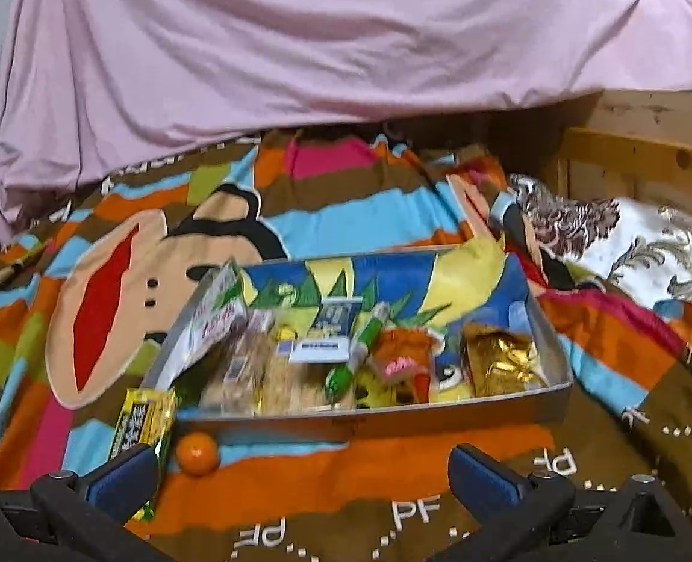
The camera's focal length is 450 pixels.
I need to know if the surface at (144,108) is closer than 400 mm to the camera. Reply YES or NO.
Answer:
NO.
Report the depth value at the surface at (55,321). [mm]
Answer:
The surface at (55,321) lies at roughly 440 mm from the camera.
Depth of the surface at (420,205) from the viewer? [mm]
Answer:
Relative to the camera, the surface at (420,205) sits at a depth of 601 mm.
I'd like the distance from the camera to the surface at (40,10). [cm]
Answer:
In this image, the depth of the surface at (40,10) is roughly 73.2 cm.
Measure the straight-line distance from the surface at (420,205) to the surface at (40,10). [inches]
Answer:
The surface at (420,205) and the surface at (40,10) are 38.4 in apart.
